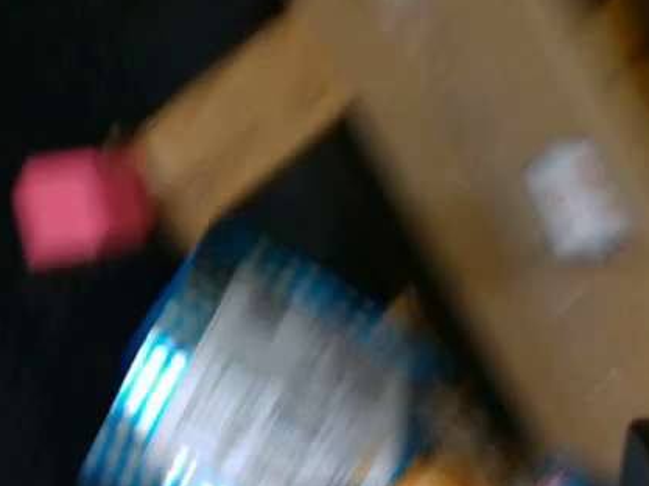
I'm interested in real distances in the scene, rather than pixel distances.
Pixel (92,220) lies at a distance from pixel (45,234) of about 19 mm.
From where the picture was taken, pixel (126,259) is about 424 mm away.
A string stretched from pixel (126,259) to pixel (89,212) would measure 48 mm.
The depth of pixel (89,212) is 381 mm.
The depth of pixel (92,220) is 381 mm.
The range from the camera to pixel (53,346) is 421 mm.
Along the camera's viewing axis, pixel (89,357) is 425 mm out.
